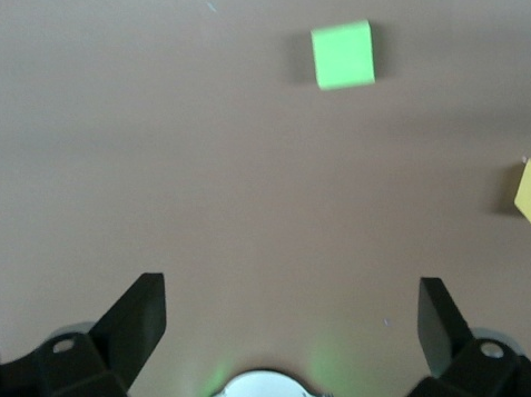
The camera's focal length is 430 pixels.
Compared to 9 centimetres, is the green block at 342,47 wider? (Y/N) N
